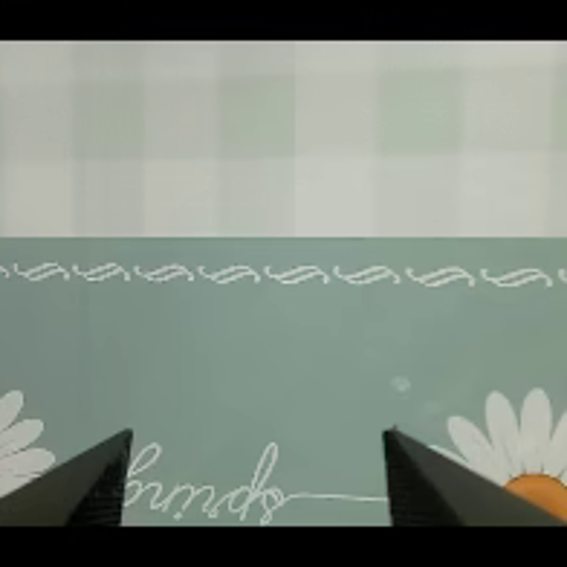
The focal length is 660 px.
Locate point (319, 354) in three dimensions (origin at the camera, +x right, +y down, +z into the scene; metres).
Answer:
(0.018, 0.036, 0.338)

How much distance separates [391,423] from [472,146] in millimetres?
141

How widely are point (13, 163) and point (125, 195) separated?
65 millimetres

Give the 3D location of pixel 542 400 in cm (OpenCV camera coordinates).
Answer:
(12.5, 5.7, 32.5)

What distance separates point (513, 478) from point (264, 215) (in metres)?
0.179

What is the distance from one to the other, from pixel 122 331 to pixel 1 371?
0.075 m

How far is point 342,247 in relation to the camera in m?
0.334

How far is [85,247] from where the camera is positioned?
0.349 m

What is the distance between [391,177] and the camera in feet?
1.080

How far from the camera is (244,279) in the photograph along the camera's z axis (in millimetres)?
340

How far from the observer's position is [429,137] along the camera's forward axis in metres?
0.326

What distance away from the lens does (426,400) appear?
13.07 inches

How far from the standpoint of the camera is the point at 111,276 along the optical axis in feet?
1.143

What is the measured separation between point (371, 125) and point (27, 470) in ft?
0.854

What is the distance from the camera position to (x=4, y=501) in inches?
5.38

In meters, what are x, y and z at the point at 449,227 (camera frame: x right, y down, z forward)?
(0.080, -0.027, 0.328)

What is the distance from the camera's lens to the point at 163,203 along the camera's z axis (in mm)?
343

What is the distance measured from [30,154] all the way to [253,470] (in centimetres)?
20.4
